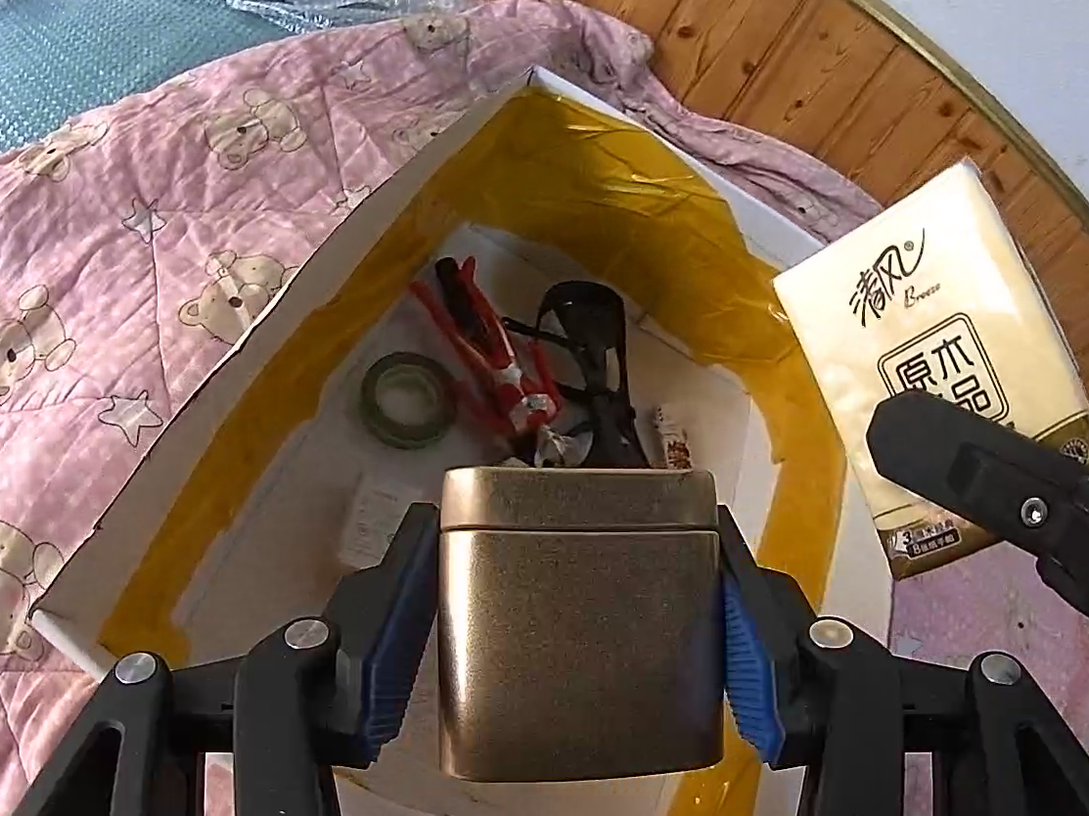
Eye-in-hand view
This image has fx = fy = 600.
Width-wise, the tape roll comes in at 1.9 in.
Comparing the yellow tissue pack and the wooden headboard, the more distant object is the wooden headboard.
